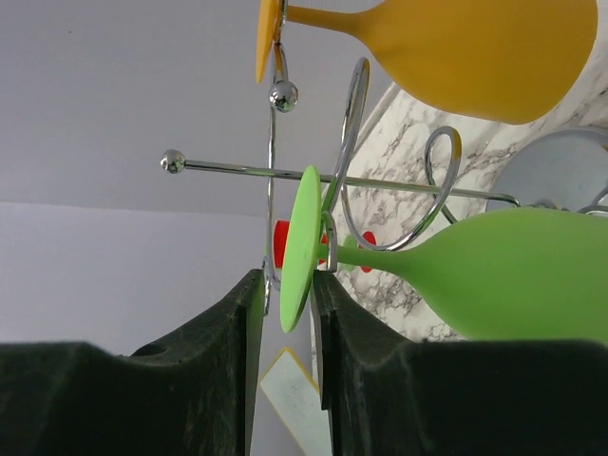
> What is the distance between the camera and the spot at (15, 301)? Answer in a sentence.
The z-distance from the camera to the spot at (15, 301) is 0.872 meters.
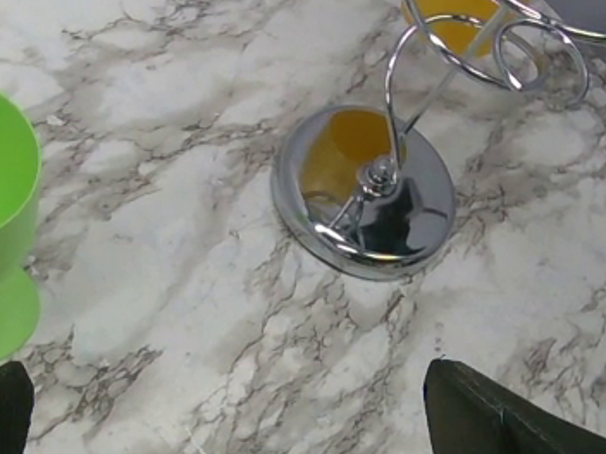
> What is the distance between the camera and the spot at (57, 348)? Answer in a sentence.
The z-distance from the camera to the spot at (57, 348) is 0.403 meters.
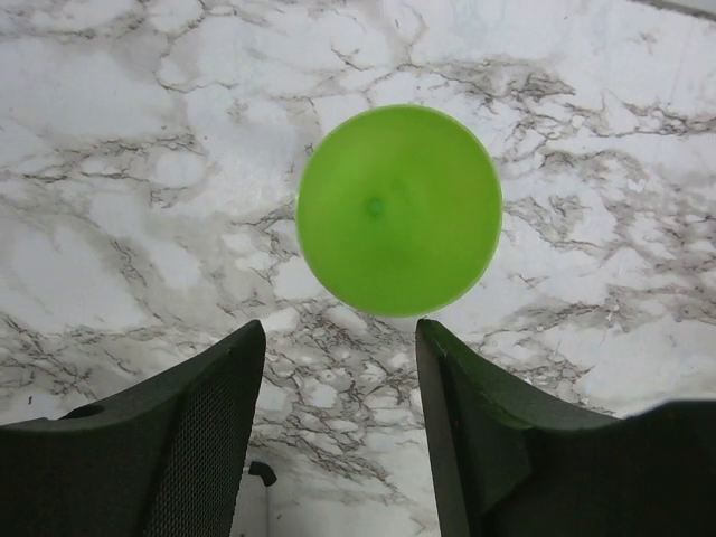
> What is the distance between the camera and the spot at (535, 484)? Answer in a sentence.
The z-distance from the camera to the spot at (535, 484) is 0.056 meters.
